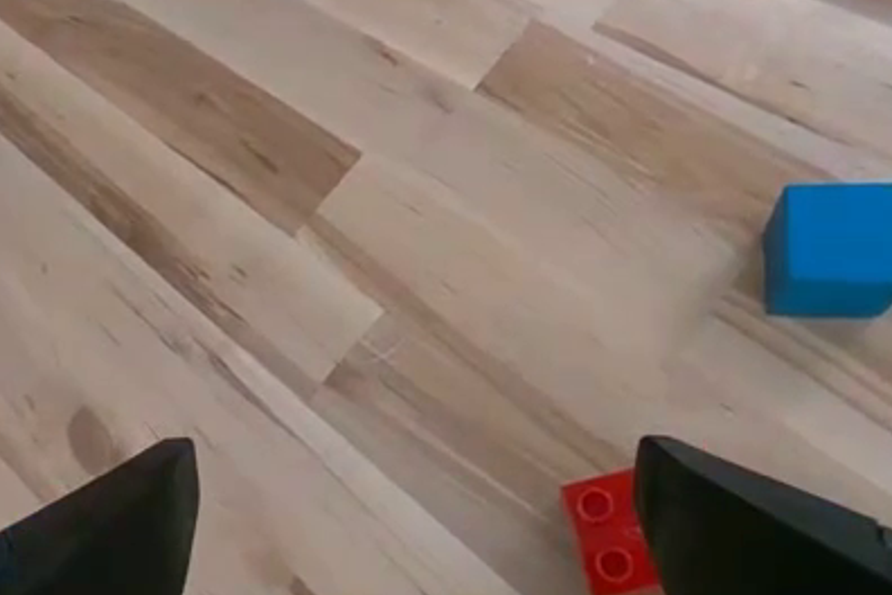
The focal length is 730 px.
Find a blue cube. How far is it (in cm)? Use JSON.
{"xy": [841, 249], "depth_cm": 19.5}
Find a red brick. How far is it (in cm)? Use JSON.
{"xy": [604, 533], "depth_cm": 20.0}
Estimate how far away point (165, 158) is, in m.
0.315
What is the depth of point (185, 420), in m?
0.272
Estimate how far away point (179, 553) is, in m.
0.099
